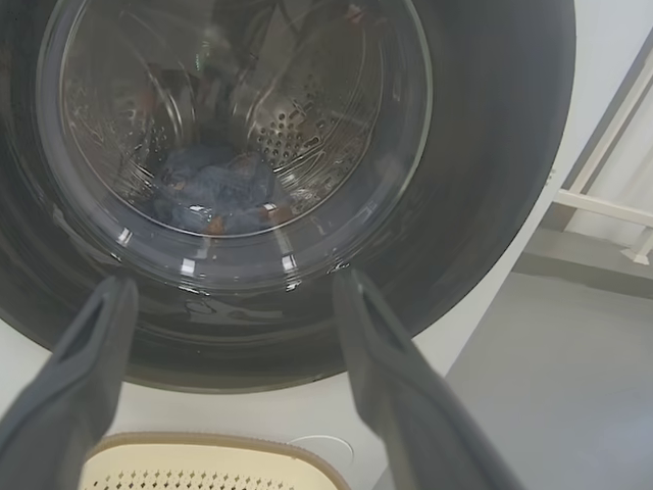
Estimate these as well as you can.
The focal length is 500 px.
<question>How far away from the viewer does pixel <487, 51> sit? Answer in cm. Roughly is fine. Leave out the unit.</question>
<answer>34</answer>
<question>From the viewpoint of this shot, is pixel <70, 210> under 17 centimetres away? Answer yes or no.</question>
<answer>No.</answer>
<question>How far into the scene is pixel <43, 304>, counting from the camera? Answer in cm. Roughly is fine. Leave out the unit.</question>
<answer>36</answer>
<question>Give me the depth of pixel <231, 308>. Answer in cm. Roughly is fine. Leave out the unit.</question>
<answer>41</answer>
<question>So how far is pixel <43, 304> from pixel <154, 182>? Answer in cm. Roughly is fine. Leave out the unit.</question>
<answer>13</answer>
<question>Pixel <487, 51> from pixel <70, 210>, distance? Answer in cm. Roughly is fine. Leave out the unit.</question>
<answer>32</answer>
